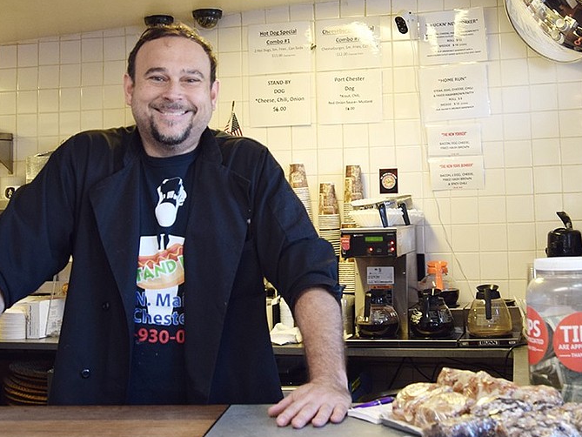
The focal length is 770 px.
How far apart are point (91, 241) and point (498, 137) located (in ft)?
7.14

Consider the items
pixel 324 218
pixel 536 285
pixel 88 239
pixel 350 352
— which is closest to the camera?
pixel 536 285

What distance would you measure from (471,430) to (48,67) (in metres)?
3.49

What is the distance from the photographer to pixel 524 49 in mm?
3409

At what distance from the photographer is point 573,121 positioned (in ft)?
11.0

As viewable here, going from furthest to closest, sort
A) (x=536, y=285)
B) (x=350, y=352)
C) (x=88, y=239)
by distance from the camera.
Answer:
(x=350, y=352), (x=88, y=239), (x=536, y=285)

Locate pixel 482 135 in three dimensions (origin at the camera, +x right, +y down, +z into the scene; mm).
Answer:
(860, -373, 3457)

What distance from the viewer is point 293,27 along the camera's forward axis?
12.1ft

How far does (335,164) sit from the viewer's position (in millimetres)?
3626

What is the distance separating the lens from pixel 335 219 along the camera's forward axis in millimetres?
3520

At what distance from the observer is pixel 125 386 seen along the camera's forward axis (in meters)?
1.73

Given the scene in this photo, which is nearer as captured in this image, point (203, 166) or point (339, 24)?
point (203, 166)

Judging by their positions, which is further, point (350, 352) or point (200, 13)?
point (200, 13)

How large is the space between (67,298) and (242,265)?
1.37 ft

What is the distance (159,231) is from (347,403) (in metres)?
0.69

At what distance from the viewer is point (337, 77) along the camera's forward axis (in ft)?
11.9

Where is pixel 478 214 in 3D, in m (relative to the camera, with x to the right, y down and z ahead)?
(0.84, -0.02, 3.46)

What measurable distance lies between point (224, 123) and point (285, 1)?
25.6 inches

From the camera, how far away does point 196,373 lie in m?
1.71

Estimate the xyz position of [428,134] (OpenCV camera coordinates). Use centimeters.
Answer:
(63, -38, 352)

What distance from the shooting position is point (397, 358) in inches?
123

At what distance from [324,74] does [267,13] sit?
0.42m
